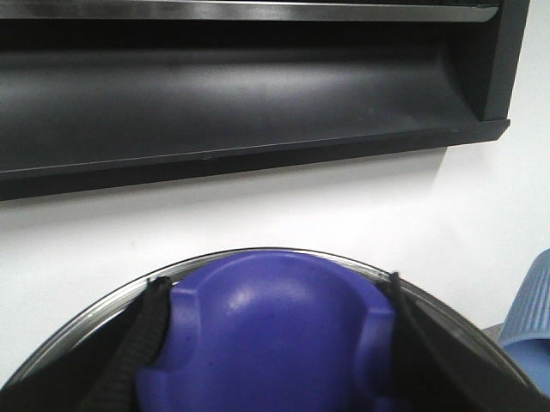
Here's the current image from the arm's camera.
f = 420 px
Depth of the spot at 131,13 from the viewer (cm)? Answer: 29.3 cm
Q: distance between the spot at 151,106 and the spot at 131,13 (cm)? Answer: 7.0 cm
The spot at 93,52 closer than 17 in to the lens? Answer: yes
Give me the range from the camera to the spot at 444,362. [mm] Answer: 70 mm
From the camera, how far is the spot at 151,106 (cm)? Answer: 33.4 cm
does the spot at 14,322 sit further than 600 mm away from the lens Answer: no
